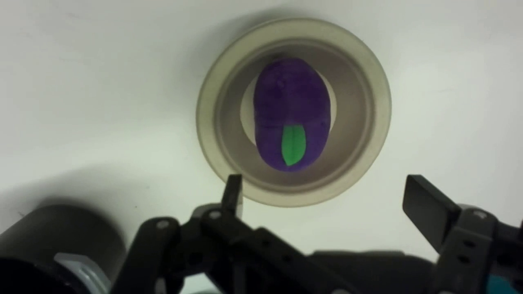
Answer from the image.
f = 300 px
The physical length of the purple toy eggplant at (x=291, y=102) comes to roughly 8.4cm.
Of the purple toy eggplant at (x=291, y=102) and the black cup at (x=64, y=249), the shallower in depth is the purple toy eggplant.
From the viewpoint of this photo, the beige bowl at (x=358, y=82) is 23.8cm away.
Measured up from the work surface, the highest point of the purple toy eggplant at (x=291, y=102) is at 7.5cm.
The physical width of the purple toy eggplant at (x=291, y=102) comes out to 5.4cm.
